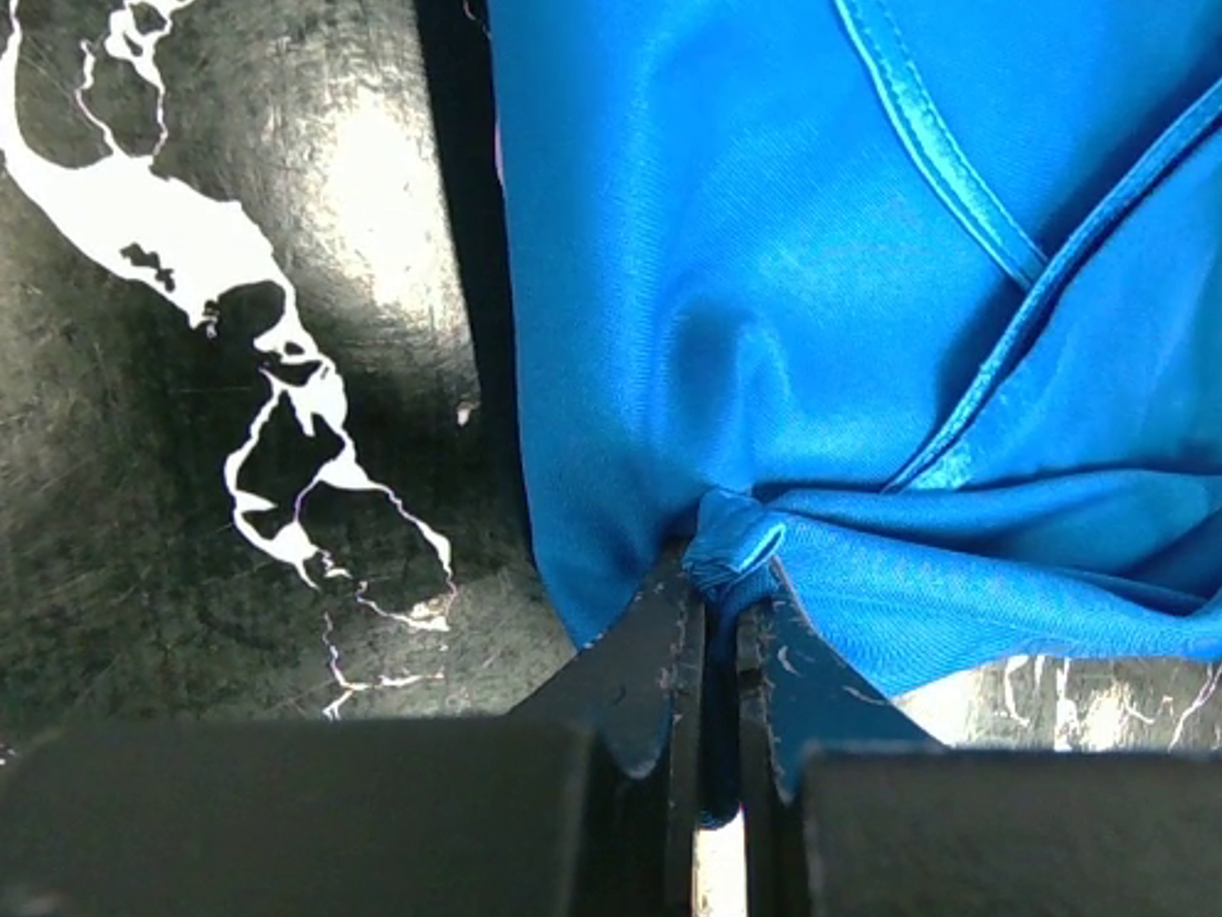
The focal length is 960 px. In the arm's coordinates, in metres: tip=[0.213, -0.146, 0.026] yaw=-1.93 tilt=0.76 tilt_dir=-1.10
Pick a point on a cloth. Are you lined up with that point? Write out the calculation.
Cloth: at (745, 538)
Going straight down, the gripper lands at: (681, 531)
Gap right in the picture ~ -0.004 m
Gap up in the picture ~ 0.009 m
Picture right, in the arm's axes = (cos(yaw), sin(yaw)) = (cos(-1.93), sin(-1.93)) = (-0.352, -0.936)
Picture up, in the arm's axes = (-sin(yaw), cos(yaw)) = (0.936, -0.352)
Move = gap right * picture right + gap up * picture up = -0.004 * (-0.352, -0.936) + 0.009 * (0.936, -0.352) = (0.010, 0.001) m
Target = tip + move = (0.213, -0.146) + (0.010, 0.001) = (0.223, -0.145) m
Distance to move = sqrt(0.010**2 + 0.001**2) = 0.010 m
Lined up (within 0.02 m)? 0.010 < 0.02, so yes
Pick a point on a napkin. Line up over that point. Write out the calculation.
Napkin: at (937, 163)
Going straight down, the gripper lands at: (681, 531)
Gap right in the picture ~ 0.048 m
Gap up in the picture ~ 0.059 m
Picture right, in the arm's axes = (cos(yaw), sin(yaw)) = (cos(-1.93), sin(-1.93)) = (-0.352, -0.936)
Picture up, in the arm's axes = (-sin(yaw), cos(yaw)) = (0.936, -0.352)
Move = gap right * picture right + gap up * picture up = 0.048 * (-0.352, -0.936) + 0.059 * (0.936, -0.352) = (0.038, -0.066) m
Target = tip + move = (0.213, -0.146) + (0.038, -0.066) = (0.251, -0.212) m
Distance to move = sqrt(0.038**2 + (-0.066)**2) = 0.076 m
Already lined up (within 0.02 m)? 0.076 >= 0.02, so no
